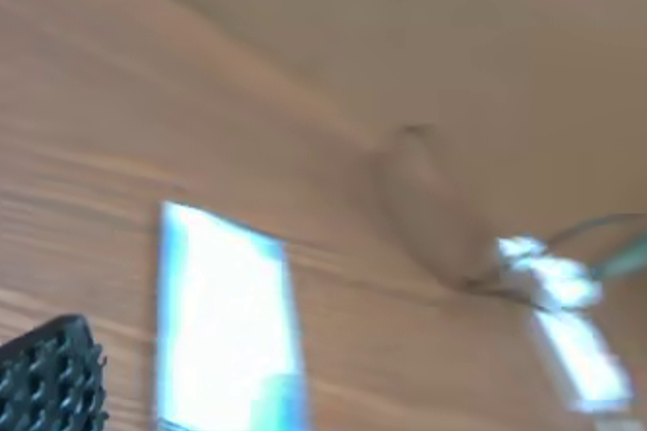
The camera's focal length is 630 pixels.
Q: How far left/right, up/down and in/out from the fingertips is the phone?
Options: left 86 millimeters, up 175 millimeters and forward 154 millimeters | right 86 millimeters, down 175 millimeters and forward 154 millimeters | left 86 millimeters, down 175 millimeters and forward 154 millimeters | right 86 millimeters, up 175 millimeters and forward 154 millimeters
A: left 86 millimeters, down 175 millimeters and forward 154 millimeters
